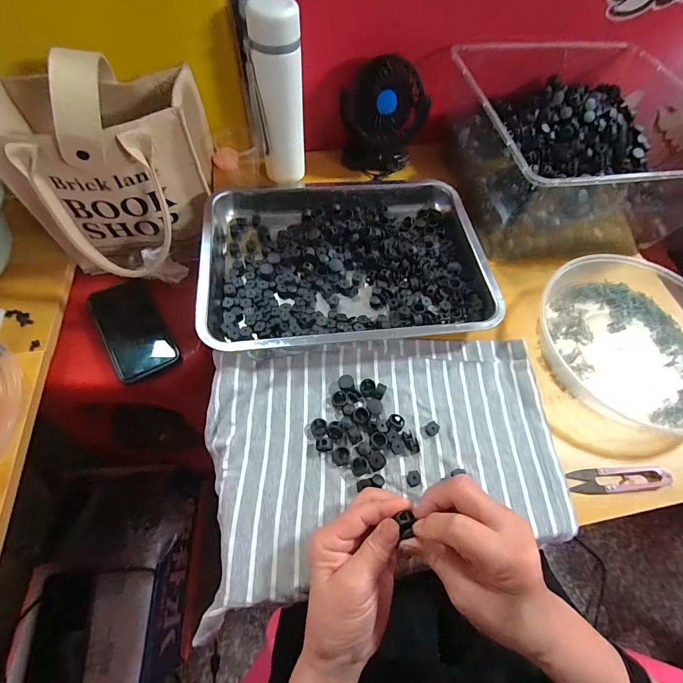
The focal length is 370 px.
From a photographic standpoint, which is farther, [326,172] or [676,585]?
[676,585]

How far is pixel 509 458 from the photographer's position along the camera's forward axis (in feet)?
1.246

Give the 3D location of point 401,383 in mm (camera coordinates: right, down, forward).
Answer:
(68, 47, 414)

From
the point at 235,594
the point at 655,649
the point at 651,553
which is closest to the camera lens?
the point at 235,594

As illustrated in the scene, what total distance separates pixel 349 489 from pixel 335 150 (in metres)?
0.486

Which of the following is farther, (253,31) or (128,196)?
(128,196)

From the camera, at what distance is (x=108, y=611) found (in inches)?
22.90

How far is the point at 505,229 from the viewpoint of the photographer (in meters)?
0.486

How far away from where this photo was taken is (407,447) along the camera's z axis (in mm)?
378

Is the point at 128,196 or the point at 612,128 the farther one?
the point at 612,128

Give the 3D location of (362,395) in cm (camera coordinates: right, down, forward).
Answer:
(2.3, 5.9, 40.1)

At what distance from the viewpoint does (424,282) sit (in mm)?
466

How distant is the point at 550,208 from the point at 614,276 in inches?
5.32

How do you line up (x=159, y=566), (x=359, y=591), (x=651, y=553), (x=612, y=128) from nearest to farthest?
(x=359, y=591) → (x=612, y=128) → (x=159, y=566) → (x=651, y=553)

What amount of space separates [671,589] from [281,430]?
0.984 meters

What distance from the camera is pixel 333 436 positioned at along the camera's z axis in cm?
38.1

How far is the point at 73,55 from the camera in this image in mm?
369

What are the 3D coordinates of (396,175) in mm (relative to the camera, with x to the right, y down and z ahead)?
(86, -263, 585)

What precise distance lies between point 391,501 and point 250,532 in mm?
137

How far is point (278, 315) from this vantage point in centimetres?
43.6

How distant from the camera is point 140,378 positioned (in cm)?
48.7

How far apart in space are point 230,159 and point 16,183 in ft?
0.850

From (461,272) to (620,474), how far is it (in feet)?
0.917
